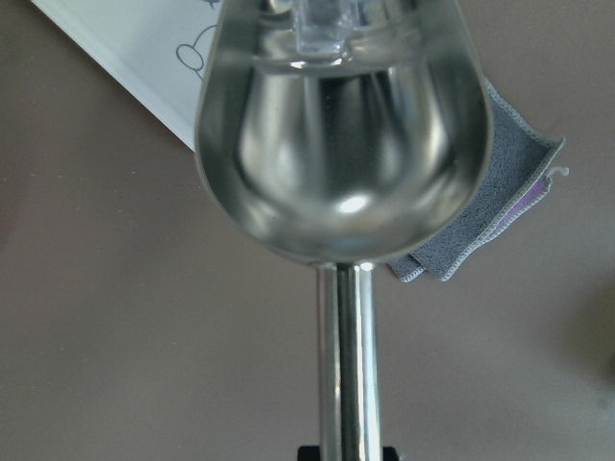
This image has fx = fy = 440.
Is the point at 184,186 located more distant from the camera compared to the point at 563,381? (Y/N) N
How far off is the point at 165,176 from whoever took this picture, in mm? 308 mm
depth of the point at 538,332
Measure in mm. 367 mm
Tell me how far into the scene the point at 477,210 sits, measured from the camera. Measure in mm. 327 mm
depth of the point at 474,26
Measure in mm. 299 mm
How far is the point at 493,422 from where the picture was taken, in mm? 386 mm
